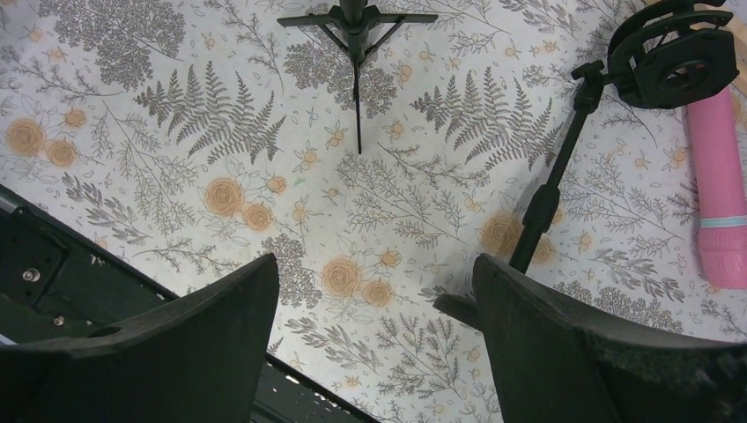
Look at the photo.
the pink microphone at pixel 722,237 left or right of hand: right
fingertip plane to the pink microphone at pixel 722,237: 133 millimeters
